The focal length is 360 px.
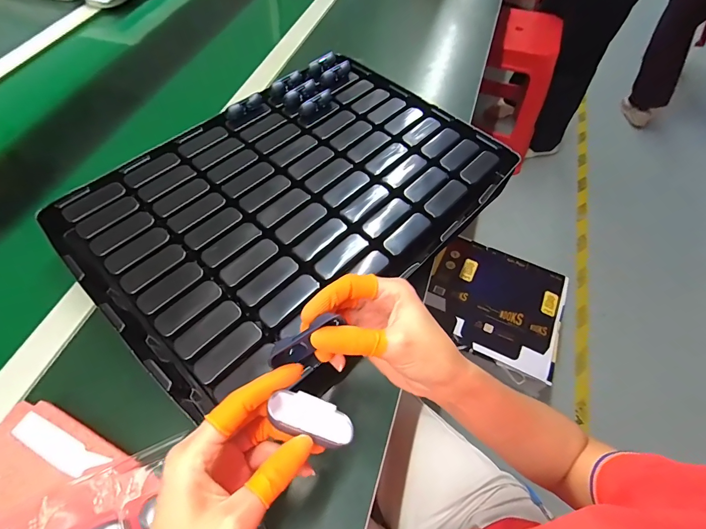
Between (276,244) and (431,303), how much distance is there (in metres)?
0.708

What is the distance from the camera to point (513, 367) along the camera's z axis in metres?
0.927

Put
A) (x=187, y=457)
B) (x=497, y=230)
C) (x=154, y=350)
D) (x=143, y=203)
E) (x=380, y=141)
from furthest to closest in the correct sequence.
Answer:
(x=497, y=230) > (x=380, y=141) > (x=143, y=203) > (x=154, y=350) > (x=187, y=457)

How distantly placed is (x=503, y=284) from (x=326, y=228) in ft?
2.696

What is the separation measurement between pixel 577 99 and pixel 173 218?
60.61 inches

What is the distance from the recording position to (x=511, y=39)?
1.331m

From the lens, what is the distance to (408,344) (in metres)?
0.233

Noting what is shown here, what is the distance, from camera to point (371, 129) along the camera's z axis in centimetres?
47.9

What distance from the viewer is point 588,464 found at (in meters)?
0.317

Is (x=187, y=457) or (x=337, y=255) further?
(x=337, y=255)

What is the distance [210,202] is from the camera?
1.355 feet

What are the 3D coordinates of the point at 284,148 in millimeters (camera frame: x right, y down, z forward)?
(-86, -148, 460)

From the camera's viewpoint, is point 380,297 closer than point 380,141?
Yes

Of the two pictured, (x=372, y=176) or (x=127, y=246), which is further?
(x=372, y=176)

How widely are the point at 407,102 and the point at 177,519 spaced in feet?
1.707

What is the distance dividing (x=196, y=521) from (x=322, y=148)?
0.400 meters

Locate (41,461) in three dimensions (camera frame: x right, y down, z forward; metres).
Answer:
(-0.264, 0.167, 0.307)

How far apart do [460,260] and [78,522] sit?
1014mm

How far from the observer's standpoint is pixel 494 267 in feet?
3.557

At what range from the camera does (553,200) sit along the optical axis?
162.3 centimetres

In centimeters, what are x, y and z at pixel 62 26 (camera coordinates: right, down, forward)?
(-59.0, -48.5, 75.0)

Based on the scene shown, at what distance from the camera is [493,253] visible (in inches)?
44.14

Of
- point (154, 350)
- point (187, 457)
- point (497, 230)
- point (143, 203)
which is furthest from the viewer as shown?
point (497, 230)
